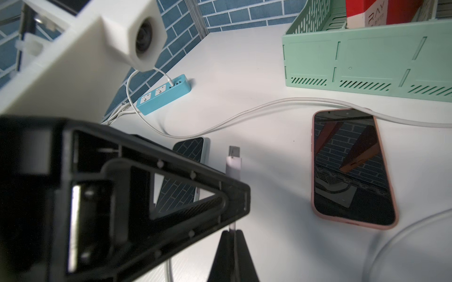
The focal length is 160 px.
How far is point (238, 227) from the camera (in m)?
0.20
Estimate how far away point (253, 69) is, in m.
0.40
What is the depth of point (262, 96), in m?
0.33
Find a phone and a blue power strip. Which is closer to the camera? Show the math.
Phone: pixel (352, 193), depth ≈ 17.7 cm
Blue power strip: pixel (154, 99), depth ≈ 44.1 cm
Depths: 17.7 < 44.1
Answer: phone
